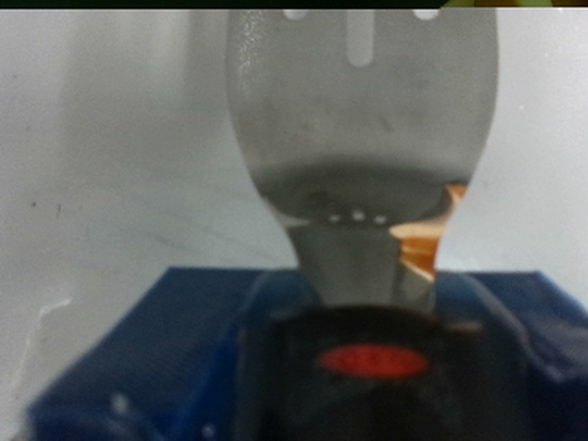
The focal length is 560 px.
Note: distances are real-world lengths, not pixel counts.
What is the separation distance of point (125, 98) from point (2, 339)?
0.164 m

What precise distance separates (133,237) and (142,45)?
119mm

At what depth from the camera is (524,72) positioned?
1.157 feet

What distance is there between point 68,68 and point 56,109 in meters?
0.026

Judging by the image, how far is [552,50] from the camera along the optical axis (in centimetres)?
35.5

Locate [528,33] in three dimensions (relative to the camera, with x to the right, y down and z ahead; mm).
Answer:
(140, -116, 354)

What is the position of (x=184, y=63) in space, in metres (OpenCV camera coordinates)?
(-0.074, -0.097, 0.351)

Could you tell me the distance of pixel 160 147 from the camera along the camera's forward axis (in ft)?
1.135

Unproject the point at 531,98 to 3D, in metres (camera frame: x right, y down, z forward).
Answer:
(0.142, -0.075, 0.353)

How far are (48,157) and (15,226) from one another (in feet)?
0.155

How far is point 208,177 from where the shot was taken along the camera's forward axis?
0.350 metres

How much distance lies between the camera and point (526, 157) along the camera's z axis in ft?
1.151

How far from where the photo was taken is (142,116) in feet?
1.138

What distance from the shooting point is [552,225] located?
13.76 inches

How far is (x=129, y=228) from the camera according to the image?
34.5 centimetres

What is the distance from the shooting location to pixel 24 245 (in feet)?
1.138

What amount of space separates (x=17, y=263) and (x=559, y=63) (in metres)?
0.358

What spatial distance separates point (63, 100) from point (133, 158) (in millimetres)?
58
